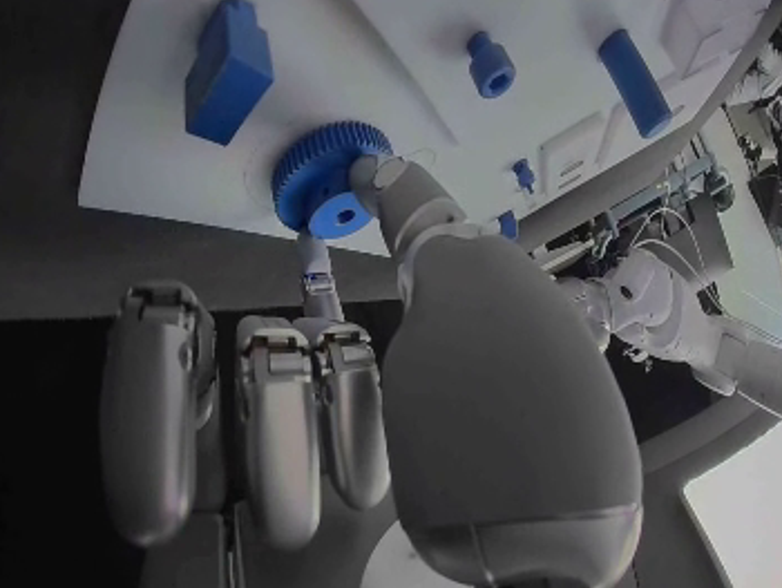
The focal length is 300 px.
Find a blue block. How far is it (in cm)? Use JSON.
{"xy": [229, 74], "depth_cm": 5.1}
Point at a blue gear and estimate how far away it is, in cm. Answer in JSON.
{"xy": [311, 188], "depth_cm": 12.8}
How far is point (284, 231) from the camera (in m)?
0.175
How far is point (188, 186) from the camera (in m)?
0.108
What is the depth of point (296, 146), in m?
0.115
